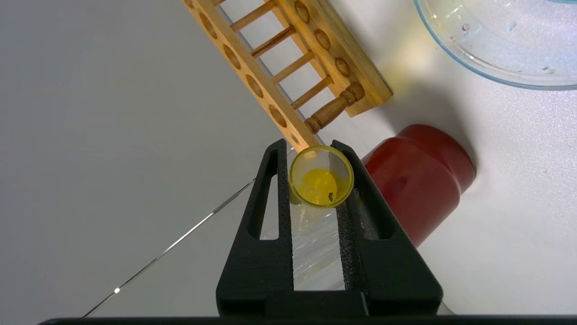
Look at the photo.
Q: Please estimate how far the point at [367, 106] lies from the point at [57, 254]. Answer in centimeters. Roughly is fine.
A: About 42 cm, straight-line.
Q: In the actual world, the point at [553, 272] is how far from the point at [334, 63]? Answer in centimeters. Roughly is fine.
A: Just about 24 cm.
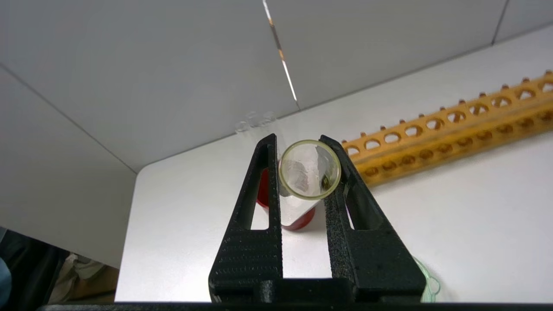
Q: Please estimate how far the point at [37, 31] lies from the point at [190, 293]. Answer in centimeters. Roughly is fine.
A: About 45 cm, straight-line.
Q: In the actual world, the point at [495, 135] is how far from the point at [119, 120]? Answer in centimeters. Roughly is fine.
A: Just about 65 cm.
